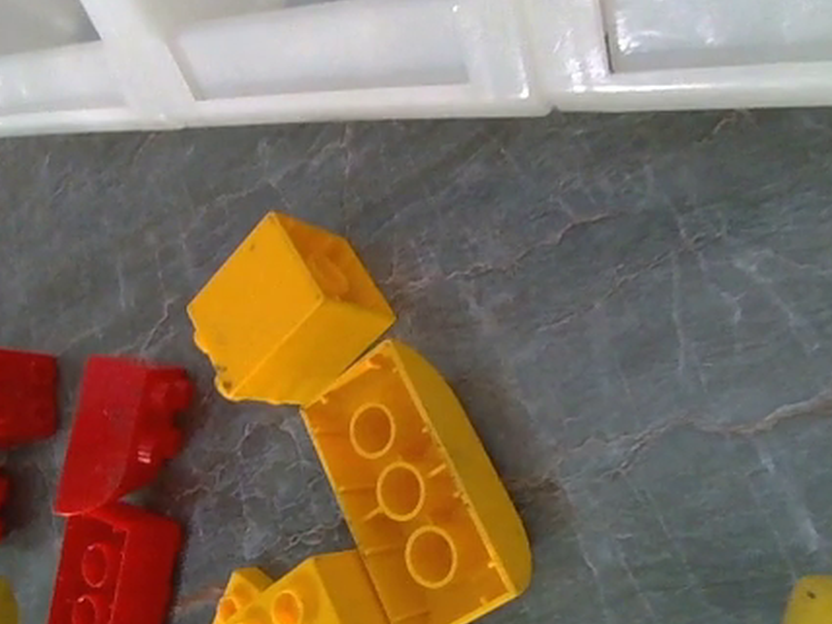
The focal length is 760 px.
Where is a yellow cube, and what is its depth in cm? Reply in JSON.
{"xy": [290, 306], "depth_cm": 18.7}
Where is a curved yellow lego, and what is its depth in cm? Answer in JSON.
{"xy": [411, 490], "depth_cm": 17.5}
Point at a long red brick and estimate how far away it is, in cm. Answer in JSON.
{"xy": [109, 615], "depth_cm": 22.8}
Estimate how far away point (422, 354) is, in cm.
20.1
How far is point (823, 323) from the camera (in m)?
0.149
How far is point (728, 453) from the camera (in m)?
0.155
